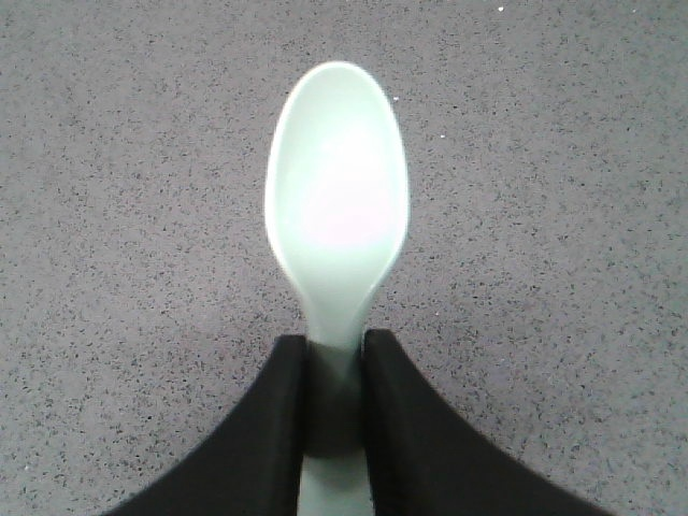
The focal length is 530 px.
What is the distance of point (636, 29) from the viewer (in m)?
0.462

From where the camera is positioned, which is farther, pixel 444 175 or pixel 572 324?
pixel 444 175

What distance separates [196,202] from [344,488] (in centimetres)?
32.5

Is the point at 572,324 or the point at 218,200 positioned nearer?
the point at 572,324

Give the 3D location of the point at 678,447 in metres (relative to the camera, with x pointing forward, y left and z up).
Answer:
(0.323, -0.210, -0.130)

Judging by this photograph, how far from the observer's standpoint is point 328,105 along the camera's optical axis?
4.61 inches

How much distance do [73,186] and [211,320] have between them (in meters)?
0.165

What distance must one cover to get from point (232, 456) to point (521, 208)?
364mm

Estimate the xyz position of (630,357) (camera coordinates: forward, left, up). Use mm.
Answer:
(347, -194, -80)

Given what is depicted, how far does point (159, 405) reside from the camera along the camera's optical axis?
13.82 inches

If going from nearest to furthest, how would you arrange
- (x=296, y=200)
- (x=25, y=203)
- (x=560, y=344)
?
(x=296, y=200) < (x=560, y=344) < (x=25, y=203)

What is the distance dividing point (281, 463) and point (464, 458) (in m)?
0.025

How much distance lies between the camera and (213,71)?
46.9 cm

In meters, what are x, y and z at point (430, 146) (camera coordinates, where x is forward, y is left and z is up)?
(0.424, -0.079, 0.069)

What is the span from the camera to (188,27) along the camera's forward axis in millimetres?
493

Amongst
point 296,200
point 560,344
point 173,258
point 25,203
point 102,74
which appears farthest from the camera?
point 102,74

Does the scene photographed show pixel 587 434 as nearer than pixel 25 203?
Yes

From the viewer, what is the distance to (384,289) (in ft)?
1.232

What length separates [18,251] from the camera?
40.5 cm

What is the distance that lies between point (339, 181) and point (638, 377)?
0.314 m

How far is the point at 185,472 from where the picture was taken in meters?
0.068

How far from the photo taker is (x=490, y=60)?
457 mm

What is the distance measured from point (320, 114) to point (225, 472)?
0.076 m
